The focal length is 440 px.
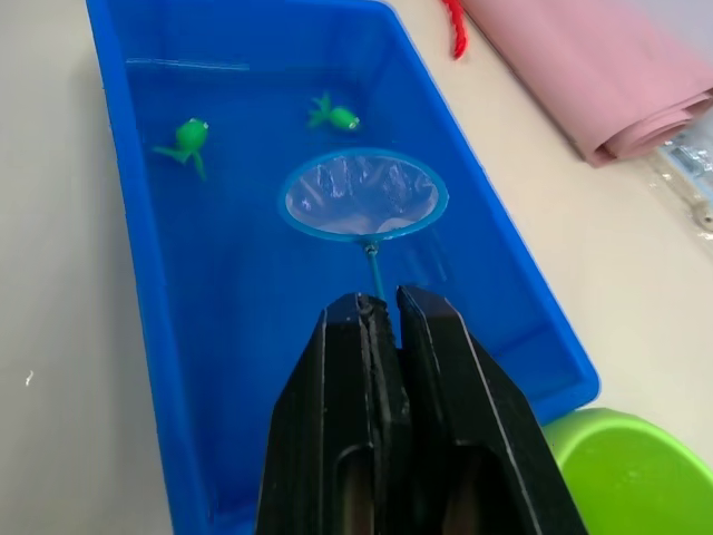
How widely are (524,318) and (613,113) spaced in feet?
1.021

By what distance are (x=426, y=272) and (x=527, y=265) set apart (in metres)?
0.069

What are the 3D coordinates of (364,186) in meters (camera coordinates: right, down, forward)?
(0.005, -0.039, 0.217)

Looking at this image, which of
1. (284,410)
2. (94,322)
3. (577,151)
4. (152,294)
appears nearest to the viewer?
(284,410)

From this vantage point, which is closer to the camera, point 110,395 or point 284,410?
point 284,410

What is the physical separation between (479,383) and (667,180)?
559 millimetres

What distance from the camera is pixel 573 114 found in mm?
440

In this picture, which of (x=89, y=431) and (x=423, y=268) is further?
(x=423, y=268)

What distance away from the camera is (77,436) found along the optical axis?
8.00 inches

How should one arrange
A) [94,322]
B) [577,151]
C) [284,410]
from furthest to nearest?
1. [577,151]
2. [94,322]
3. [284,410]

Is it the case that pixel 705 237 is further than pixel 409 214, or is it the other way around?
pixel 705 237

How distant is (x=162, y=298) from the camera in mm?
161

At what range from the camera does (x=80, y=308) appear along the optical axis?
0.751 feet

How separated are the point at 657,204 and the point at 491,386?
514 mm

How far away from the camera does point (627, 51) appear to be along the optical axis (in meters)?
0.457

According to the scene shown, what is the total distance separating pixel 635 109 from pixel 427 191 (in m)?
0.338

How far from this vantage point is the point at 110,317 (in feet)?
0.758

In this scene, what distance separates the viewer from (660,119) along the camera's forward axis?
0.426m

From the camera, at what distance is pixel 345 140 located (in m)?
0.318

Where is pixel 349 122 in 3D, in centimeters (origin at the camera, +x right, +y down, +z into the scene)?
(-0.5, -10.3, 31.7)

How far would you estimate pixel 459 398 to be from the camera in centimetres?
6.0

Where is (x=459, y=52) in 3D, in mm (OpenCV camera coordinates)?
(109, -222, 456)

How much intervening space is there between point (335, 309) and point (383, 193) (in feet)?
0.477
